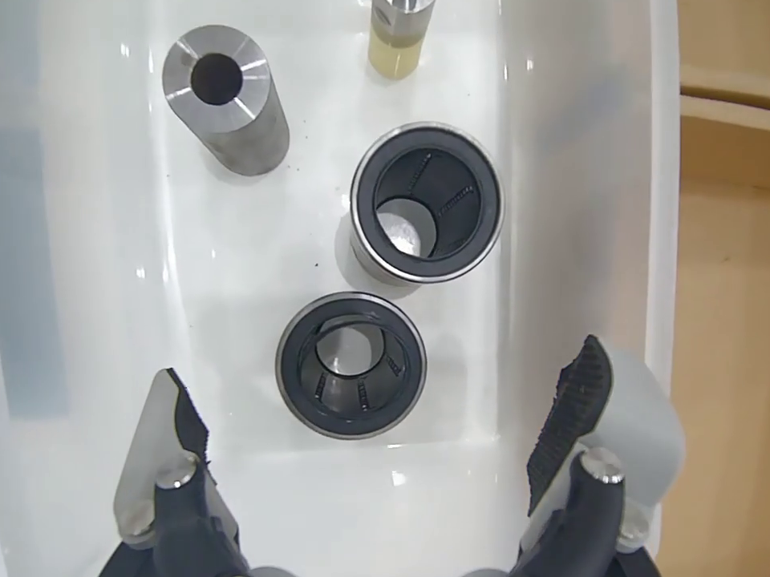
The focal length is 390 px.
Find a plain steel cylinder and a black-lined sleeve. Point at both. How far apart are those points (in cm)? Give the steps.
Plain steel cylinder: pixel (238, 123), depth ≈ 13.6 cm
Black-lined sleeve: pixel (351, 423), depth ≈ 13.9 cm
Gap in the image plane ≈ 11.6 cm
Depth gap = 13.9 − 13.6 = 0.3 cm
Total distance = √(gap in the image plane² + depth gap²) = √(11.6² + 0.3²) = 11.6 cm
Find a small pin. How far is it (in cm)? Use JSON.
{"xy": [401, 10], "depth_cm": 14.0}
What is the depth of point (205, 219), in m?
0.185
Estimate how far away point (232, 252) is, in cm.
18.9
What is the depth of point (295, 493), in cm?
21.0
